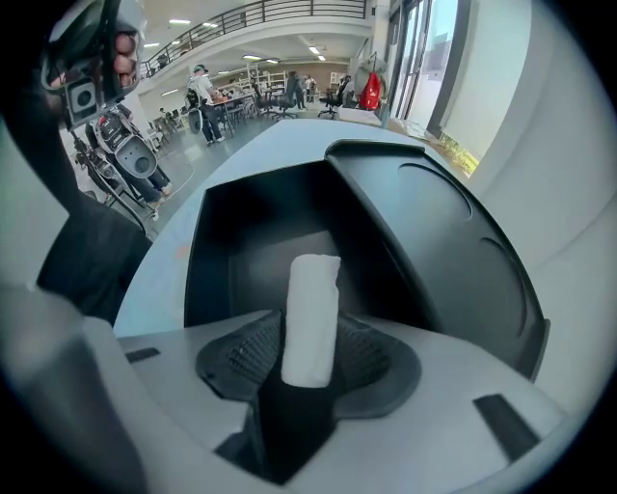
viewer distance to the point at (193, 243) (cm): 9.1
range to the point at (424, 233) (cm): 8.0
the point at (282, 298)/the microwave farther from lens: Not in view.
